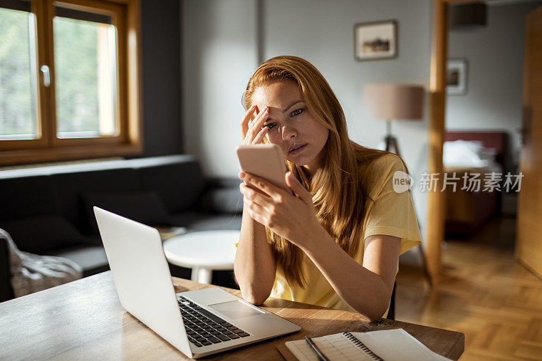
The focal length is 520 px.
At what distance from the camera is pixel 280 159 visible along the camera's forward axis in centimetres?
89

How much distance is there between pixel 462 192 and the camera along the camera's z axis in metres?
4.94

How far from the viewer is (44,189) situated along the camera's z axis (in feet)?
10.4

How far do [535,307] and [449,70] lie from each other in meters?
4.57

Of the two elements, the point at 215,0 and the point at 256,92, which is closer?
the point at 256,92

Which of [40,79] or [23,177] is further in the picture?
[40,79]

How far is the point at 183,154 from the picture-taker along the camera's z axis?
16.3ft

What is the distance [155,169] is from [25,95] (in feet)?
3.45

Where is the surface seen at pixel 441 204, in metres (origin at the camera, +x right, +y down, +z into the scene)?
(1.25, 0.18, 3.79)

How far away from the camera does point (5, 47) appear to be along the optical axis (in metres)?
3.48

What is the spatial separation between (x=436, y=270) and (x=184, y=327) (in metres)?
3.23

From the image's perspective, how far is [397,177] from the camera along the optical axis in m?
1.28

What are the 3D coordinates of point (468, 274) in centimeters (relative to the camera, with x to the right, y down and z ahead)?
(147, 70, 386)

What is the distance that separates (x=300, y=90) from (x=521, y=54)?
6381 millimetres

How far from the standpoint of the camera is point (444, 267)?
4.05 metres

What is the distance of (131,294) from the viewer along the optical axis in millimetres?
1051

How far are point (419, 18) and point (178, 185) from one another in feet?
7.35

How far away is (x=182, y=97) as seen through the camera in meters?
4.90

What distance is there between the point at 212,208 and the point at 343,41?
1695 millimetres

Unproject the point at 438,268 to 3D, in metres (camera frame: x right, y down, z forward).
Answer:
(1.22, 0.64, 3.79)

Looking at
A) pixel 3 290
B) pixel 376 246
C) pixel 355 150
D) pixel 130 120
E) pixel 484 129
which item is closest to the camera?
pixel 376 246

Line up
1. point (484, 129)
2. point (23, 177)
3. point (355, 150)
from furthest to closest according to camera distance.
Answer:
point (484, 129), point (23, 177), point (355, 150)

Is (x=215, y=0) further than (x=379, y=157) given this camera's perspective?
Yes
